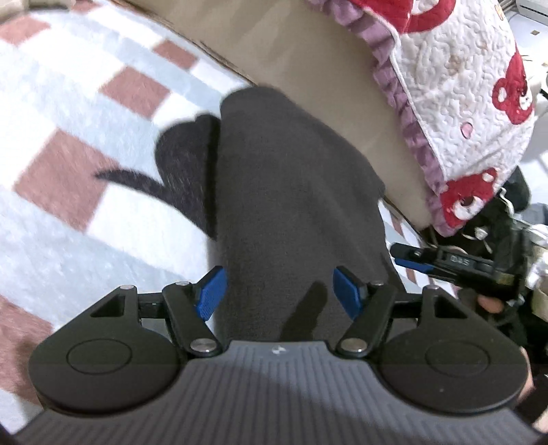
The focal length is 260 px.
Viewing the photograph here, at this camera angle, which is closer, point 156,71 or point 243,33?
point 156,71

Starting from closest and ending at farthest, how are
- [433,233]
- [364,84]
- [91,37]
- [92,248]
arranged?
[92,248], [91,37], [364,84], [433,233]

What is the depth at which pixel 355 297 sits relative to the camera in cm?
10.2

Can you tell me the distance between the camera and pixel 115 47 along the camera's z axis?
177 mm

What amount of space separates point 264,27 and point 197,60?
0.515 ft

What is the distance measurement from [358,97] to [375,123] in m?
0.075

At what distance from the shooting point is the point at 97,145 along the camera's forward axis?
129mm

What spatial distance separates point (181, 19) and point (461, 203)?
0.840m

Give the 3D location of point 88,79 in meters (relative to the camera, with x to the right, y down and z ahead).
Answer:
(-0.149, -0.105, 0.140)

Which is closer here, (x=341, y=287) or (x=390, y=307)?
(x=390, y=307)

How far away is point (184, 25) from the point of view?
1.089 ft

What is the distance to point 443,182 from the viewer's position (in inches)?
21.33

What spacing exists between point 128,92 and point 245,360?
209 millimetres

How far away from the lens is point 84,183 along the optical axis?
0.372 feet

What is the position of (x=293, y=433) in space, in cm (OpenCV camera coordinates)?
(0.3, 4.2, 3.5)

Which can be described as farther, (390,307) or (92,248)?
(92,248)

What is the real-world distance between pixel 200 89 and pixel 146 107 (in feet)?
0.294

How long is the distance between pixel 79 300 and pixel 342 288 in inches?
4.99

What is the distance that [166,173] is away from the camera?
0.164 metres

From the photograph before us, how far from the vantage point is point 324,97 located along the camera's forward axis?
0.456 m

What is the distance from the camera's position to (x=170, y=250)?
0.141 meters

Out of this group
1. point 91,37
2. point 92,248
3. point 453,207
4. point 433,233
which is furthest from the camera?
point 433,233

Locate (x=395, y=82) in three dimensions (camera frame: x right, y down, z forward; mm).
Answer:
(219, -246, 406)
